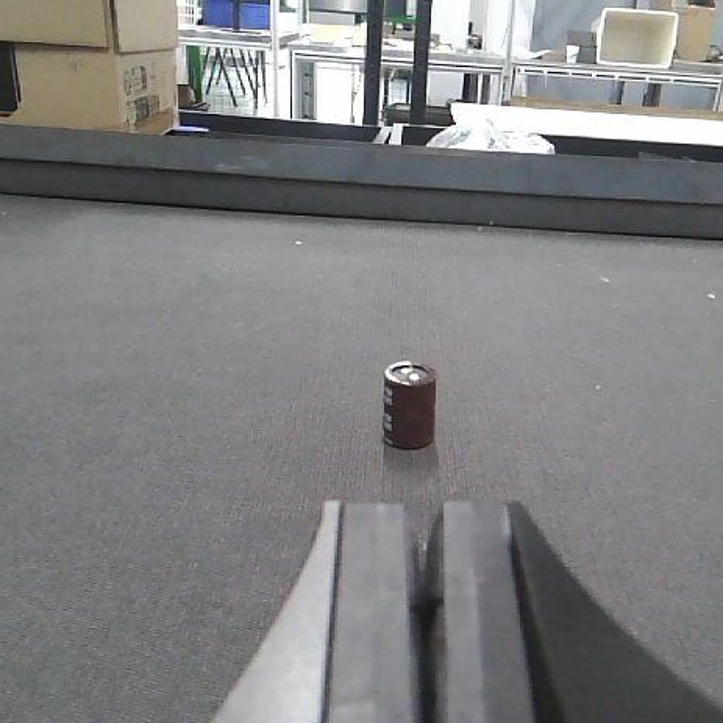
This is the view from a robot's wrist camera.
### ok so the plastic bag and the cylindrical capacitor, which one is further away from the camera in this shot
The plastic bag.

### What gripper opening do I need for the cylindrical capacitor?
Approx. 1.1 inches.

### Roughly how long would you say the cylindrical capacitor is?
Approx. 1.9 inches.

### Looking at this photo, what's the depth of the cardboard box at pixel column 88, row 89?
Approx. 34.0 inches.

